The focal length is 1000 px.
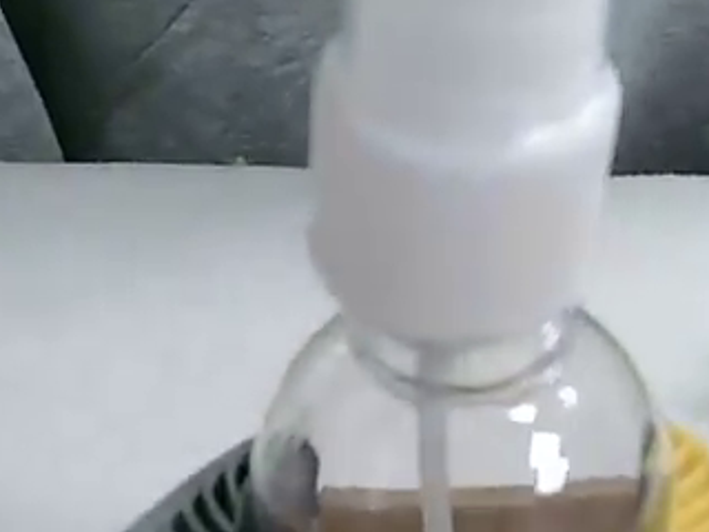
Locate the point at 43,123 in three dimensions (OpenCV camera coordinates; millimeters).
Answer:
(-98, -45, 327)

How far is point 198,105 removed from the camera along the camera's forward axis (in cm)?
32.2

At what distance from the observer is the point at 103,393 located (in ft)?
0.764

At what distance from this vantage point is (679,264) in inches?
11.24

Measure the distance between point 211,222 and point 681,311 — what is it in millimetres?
134

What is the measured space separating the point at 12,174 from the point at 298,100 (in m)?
0.087

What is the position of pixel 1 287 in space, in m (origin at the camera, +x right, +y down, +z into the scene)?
(-0.089, 0.005, 0.260)

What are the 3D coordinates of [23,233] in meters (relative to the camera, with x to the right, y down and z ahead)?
(-0.089, -0.009, 0.278)

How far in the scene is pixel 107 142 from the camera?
13.20 inches

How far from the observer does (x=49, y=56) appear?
1.060 ft

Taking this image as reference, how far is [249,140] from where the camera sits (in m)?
0.328

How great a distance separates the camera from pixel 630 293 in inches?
10.77

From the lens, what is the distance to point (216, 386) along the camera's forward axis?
0.775 ft

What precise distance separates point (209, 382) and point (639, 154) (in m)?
0.175

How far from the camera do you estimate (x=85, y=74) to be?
1.061 ft
